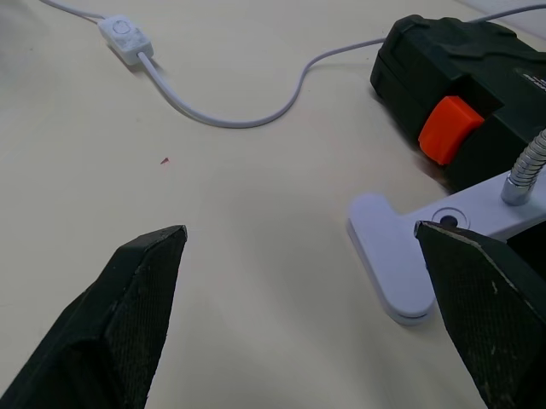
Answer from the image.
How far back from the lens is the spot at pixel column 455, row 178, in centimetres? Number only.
21.0
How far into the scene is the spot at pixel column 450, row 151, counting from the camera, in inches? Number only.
8.2
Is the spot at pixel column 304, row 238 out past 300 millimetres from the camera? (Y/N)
N
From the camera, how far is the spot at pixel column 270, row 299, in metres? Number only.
0.157
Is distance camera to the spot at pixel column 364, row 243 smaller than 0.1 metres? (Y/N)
N
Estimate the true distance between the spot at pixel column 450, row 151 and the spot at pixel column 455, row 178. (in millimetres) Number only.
18
